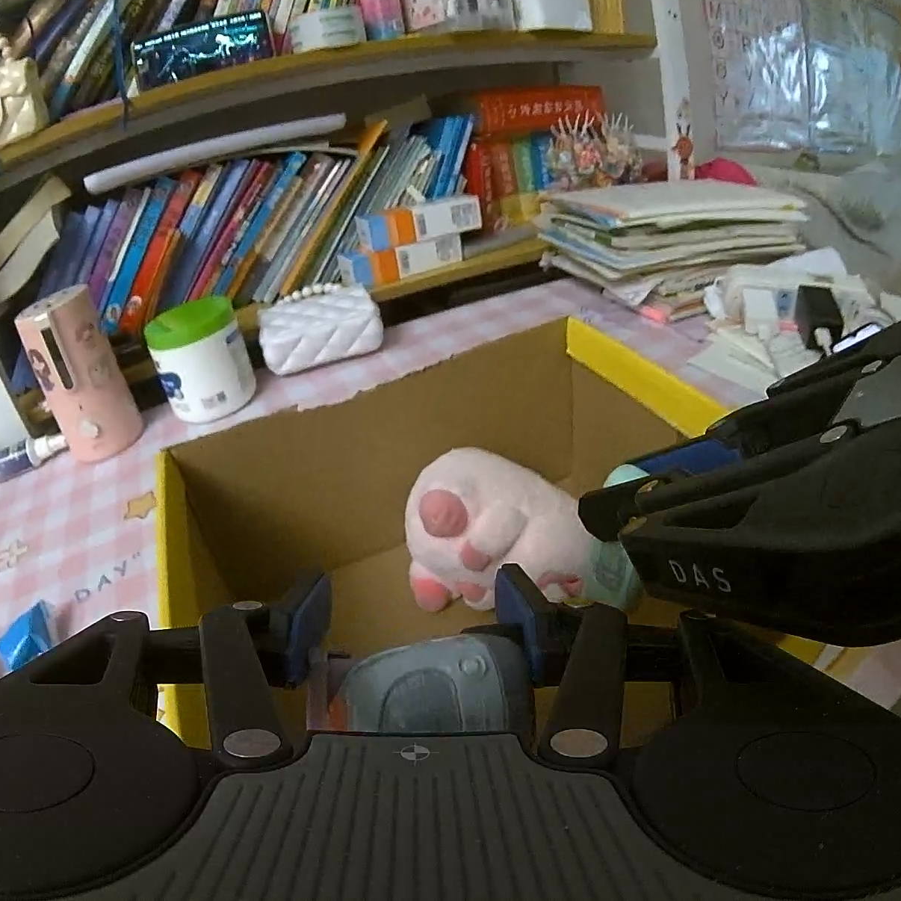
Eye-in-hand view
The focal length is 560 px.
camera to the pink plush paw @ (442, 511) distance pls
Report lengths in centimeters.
25.9 cm
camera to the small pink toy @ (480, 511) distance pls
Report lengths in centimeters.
26.0 cm
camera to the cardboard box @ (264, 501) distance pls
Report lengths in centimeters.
29.3 cm
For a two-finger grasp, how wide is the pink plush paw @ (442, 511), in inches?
0.9 in
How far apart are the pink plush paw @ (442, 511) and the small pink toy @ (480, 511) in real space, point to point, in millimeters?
18 mm
